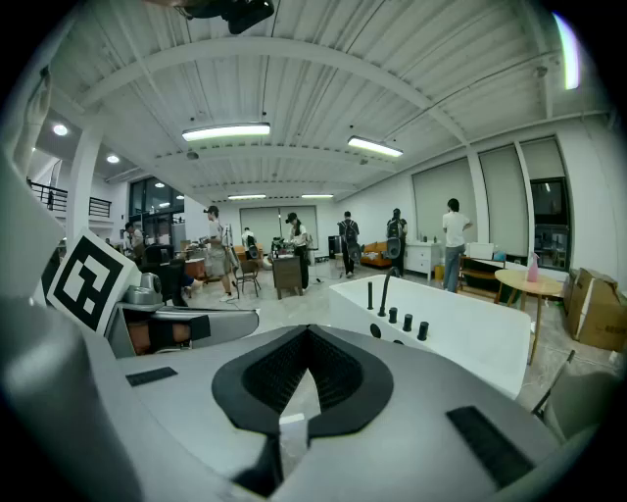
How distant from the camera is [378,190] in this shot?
13.885ft

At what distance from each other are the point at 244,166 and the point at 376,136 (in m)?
2.85

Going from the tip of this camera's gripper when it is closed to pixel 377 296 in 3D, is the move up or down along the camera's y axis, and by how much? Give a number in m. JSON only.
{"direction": "down", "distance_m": 0.444}

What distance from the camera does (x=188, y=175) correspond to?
2.79 m

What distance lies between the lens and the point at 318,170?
3654mm

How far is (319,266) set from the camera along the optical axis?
4942 mm

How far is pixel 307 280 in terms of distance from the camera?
290.3 cm

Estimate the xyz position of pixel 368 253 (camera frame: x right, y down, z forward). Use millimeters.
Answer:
(1705, 64, 4272)

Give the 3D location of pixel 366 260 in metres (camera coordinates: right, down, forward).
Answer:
(1.636, 0.267, 4.252)

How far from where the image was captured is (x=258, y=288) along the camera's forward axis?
3103 millimetres

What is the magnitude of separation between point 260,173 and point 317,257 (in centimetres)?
362.6

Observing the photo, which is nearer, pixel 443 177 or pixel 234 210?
pixel 443 177

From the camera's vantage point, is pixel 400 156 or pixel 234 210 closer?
pixel 400 156

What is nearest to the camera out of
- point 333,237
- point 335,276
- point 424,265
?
point 424,265

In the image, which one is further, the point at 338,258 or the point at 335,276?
the point at 338,258

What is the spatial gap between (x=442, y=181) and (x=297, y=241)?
11.270 ft

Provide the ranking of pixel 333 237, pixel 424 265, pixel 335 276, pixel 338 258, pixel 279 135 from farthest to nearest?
pixel 333 237 → pixel 338 258 → pixel 335 276 → pixel 424 265 → pixel 279 135

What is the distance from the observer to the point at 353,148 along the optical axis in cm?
262.4

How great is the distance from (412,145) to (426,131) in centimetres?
51.1

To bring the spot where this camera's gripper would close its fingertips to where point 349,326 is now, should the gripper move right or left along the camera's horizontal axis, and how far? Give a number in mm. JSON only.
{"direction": "right", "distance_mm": 319}

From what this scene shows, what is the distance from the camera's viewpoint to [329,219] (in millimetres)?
5924

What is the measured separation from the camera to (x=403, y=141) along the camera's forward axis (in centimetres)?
223.6

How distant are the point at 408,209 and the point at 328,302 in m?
3.16

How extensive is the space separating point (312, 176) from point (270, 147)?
1.91 meters

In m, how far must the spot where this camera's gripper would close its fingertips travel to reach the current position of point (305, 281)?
2.83

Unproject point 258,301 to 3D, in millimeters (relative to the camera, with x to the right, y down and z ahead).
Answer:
(-946, 885, 2460)

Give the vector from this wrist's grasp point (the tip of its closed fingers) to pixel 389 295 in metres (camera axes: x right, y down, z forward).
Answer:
(0.839, 0.422, 1.346)
